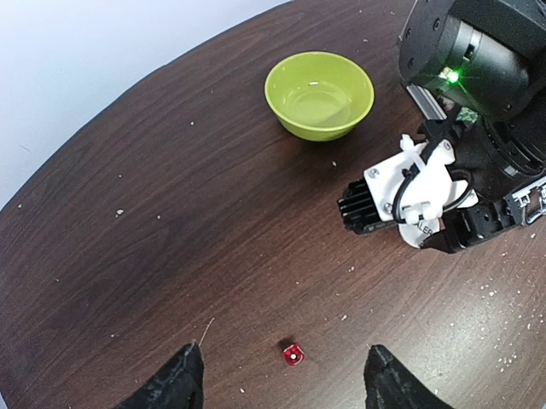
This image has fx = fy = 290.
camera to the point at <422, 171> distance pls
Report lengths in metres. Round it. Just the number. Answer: 0.17
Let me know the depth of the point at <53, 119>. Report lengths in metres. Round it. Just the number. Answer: 0.31
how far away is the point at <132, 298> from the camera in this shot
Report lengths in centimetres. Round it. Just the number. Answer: 27
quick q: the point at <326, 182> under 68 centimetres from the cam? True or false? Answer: true
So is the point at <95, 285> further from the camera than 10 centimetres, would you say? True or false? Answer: true
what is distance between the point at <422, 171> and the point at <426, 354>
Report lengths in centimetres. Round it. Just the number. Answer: 19
